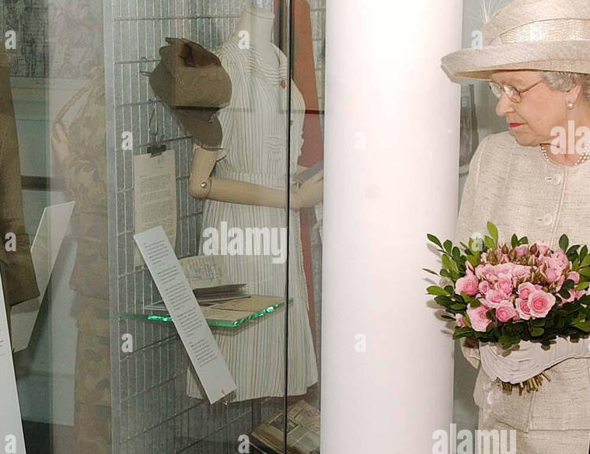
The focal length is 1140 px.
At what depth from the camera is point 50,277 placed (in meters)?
2.44

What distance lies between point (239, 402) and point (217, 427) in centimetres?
8

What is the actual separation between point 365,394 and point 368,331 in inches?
5.4

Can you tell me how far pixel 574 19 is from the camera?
2.38 meters

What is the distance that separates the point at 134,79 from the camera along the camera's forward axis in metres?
2.52

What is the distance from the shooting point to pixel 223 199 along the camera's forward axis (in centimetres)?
263

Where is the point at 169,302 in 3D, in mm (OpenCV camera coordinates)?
(-292, 175, 2617)

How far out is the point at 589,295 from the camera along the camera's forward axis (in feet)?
7.45

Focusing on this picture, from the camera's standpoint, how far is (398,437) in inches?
96.0

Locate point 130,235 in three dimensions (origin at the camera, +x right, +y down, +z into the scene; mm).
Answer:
(-370, 20, 2548)

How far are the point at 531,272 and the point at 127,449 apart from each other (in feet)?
3.33

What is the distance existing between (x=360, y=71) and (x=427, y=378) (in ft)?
2.21

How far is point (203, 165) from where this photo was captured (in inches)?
103

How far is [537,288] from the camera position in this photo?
2199mm

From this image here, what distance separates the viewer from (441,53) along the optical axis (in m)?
2.41

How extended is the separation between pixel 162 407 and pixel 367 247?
0.64 m

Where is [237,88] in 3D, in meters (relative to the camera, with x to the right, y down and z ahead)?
(-0.13, -0.32, 2.63)

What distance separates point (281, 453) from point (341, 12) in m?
1.07
